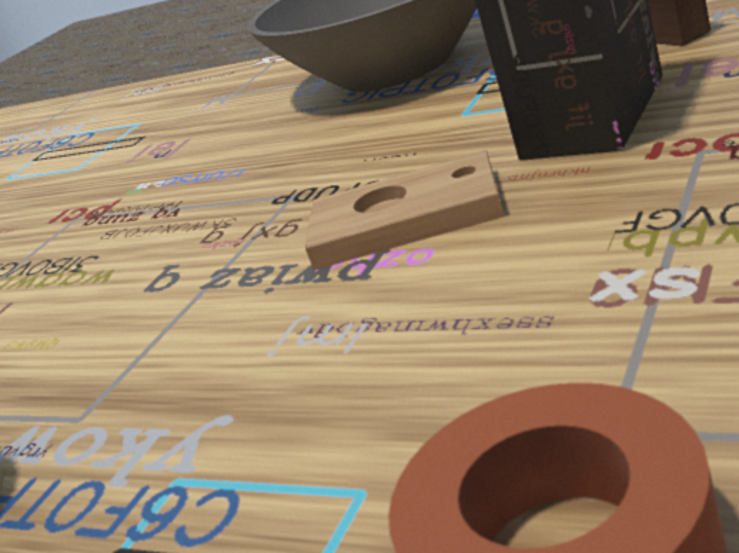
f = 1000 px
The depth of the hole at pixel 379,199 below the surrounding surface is 5 mm.
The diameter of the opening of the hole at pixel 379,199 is 20 mm.
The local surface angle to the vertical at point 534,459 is 0°.
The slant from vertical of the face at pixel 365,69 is 43°.
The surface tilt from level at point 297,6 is 61°.
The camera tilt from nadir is 63°.
